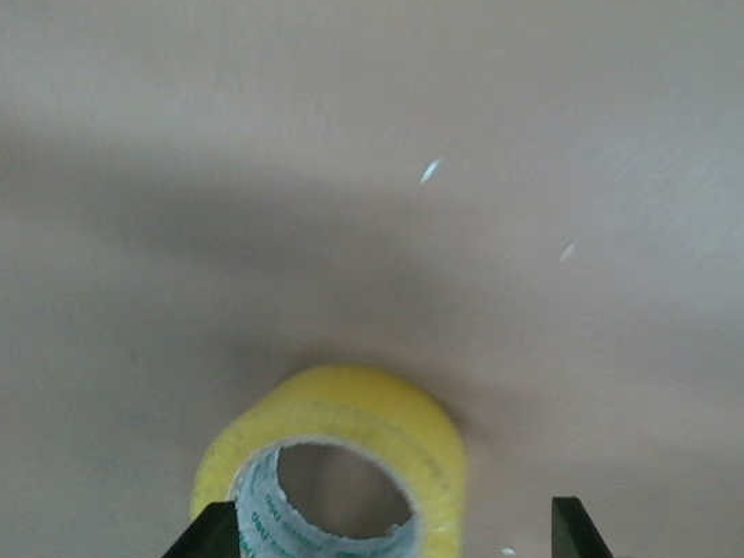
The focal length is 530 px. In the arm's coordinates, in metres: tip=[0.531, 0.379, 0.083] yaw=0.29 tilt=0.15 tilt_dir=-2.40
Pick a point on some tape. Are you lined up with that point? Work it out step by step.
Tape: at (400, 432)
Where the gripper would land: (411, 466)
Offset right in the image ≈ -0.005 m
Offset up in the image ≈ 0.012 m
Image right, in the arm's axes = (cos(yaw), sin(yaw)) = (cos(0.29), sin(0.29)) = (0.958, 0.286)
Image up, in the arm's axes = (-sin(yaw), cos(yaw)) = (-0.286, 0.958)
Move = offset right * image right + offset up * image up = -0.005 * (0.958, 0.286) + 0.012 * (-0.286, 0.958) = (-0.008, 0.010) m
Target = tip + move = (0.531, 0.379) + (-0.008, 0.010) = (0.523, 0.389) m
Length of the move = sqrt((-0.008)^2 + 0.010^2) = 0.013 m
Lined up (within 0.02 m)? 0.013 < 0.02, so yes
